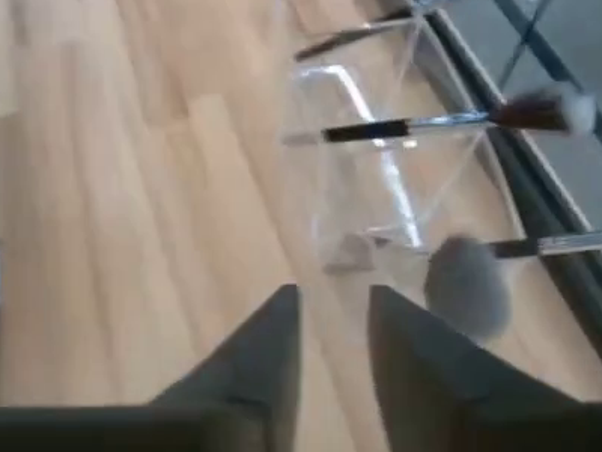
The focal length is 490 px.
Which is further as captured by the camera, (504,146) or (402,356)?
(504,146)

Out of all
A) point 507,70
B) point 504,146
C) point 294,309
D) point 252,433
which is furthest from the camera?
point 507,70

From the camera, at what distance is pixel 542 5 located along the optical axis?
1.610 m

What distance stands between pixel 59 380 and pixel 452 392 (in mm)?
206

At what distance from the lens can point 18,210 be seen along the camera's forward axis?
0.254 metres

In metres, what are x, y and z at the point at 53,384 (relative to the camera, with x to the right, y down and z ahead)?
(-0.112, 0.072, 0.217)

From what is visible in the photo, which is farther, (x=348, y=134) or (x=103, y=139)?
(x=103, y=139)

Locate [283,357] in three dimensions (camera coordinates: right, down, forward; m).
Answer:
(-0.002, 0.019, 0.071)

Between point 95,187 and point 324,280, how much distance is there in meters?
0.134

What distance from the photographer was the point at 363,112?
11.90 inches

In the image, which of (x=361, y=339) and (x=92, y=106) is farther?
(x=92, y=106)

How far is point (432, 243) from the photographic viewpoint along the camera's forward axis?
0.266 m

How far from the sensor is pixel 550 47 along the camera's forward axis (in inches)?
59.82

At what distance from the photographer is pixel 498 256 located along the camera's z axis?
0.179 m

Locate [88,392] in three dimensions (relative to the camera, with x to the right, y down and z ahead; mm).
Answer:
(-96, 75, 217)

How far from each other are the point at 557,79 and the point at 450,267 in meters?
1.538

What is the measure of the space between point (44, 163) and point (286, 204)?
5.40 inches

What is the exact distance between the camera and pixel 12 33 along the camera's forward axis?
308 millimetres

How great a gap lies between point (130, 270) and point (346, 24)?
0.221 metres

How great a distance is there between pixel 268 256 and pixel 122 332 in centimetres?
8.0

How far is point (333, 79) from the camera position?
12.31 inches

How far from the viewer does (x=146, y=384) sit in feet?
0.726

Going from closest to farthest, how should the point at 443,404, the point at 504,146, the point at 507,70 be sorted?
the point at 443,404
the point at 504,146
the point at 507,70
